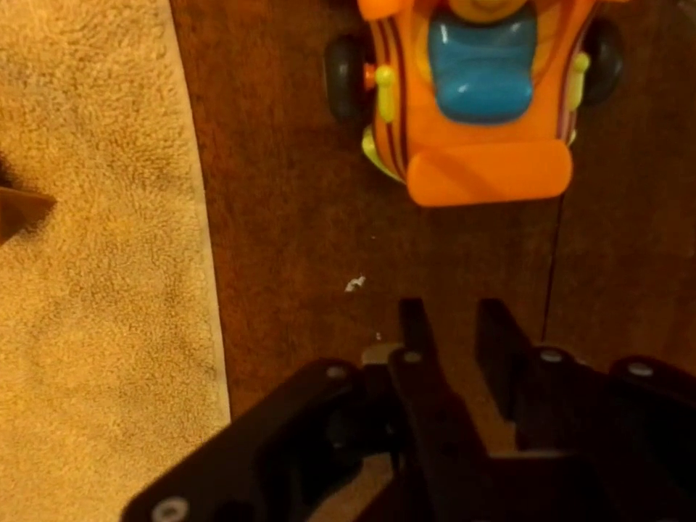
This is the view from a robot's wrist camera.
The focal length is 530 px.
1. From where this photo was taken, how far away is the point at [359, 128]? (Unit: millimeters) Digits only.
206
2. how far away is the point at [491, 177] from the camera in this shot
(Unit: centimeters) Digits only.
14.1
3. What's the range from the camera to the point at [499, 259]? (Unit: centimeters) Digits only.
23.0
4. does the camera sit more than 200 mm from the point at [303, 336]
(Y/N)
Y
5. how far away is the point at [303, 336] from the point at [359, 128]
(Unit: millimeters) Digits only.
101
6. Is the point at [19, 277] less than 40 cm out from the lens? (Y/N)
Y
